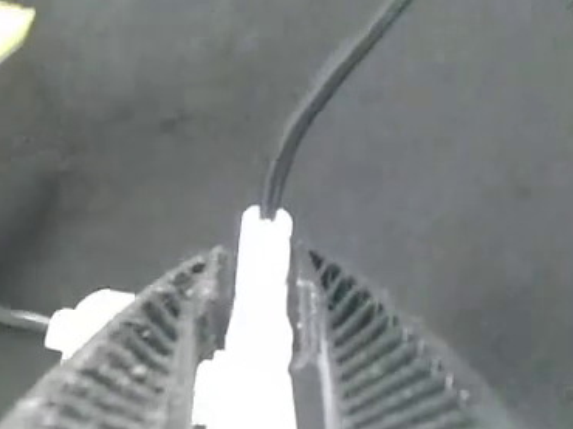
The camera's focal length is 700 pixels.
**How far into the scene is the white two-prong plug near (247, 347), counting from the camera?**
12.8 centimetres.

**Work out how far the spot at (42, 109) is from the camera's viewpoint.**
23.5 centimetres.

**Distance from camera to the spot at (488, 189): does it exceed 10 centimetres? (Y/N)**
Y.

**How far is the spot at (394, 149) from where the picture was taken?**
23.9 centimetres.

